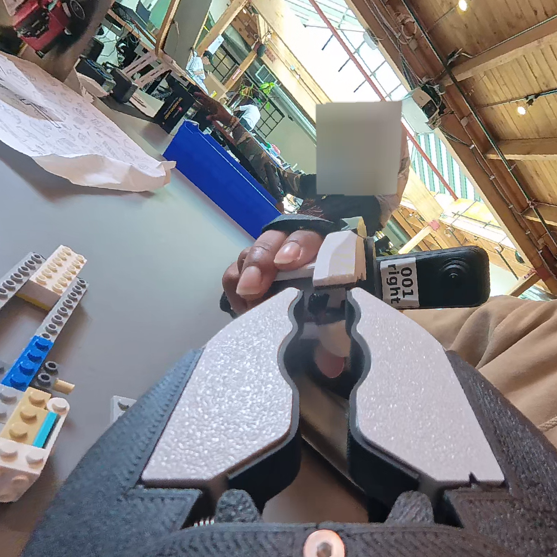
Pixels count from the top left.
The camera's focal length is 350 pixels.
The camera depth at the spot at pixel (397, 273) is 266 millimeters.
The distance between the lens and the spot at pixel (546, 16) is 3049 millimeters.
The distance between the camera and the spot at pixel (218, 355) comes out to 94 millimeters.
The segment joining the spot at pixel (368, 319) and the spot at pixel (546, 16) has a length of 4447 millimeters.
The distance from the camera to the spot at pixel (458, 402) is 71 millimeters.
